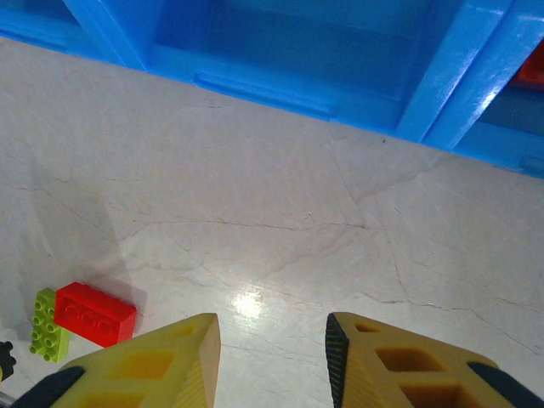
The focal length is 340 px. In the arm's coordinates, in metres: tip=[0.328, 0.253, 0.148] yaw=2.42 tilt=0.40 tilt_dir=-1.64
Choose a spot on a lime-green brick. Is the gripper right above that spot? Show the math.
Lime-green brick: at (49, 337)
Spot straight below the gripper: (323, 229)
Gap right in the picture: about -0.241 m
Gap up in the picture: about -0.108 m
Picture right, in the arm's axes = (cos(yaw), sin(yaw)) = (cos(2.42), sin(2.42)) = (-0.751, 0.661)
Picture up, in the arm's axes = (-sin(yaw), cos(yaw)) = (-0.661, -0.751)
Move = gap right * picture right + gap up * picture up = -0.241 * (-0.751, 0.661) + (-0.108) * (-0.661, -0.751) = (0.252, -0.078) m
New position = tip + move = (0.328, 0.253) + (0.252, -0.078) = (0.580, 0.175) m
Length of the move = sqrt(0.252^2 + (-0.078)^2) = 0.264 m
Lined up (within 0.02 m)? 0.264 >= 0.02, so no
